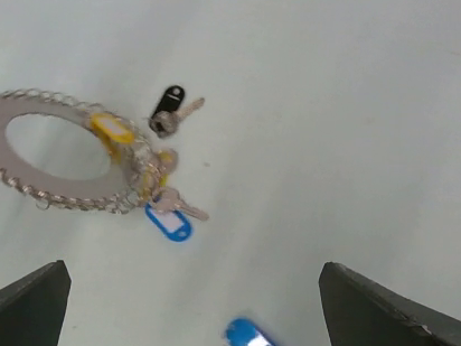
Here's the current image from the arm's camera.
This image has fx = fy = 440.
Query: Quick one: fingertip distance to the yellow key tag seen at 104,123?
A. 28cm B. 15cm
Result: A. 28cm
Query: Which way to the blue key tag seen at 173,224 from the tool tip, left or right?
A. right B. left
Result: B. left
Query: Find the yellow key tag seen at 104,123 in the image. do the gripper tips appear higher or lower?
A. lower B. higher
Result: A. lower
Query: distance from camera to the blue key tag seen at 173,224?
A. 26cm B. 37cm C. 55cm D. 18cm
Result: B. 37cm
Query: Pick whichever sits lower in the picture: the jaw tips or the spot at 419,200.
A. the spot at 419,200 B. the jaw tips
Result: B. the jaw tips
